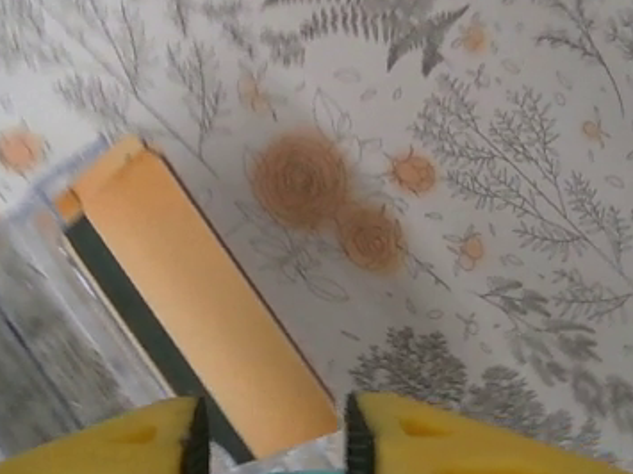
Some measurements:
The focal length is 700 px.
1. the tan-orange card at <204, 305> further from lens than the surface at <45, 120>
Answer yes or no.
no
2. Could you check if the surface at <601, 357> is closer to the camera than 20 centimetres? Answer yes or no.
no
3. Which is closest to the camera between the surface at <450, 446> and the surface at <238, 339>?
the surface at <450, 446>
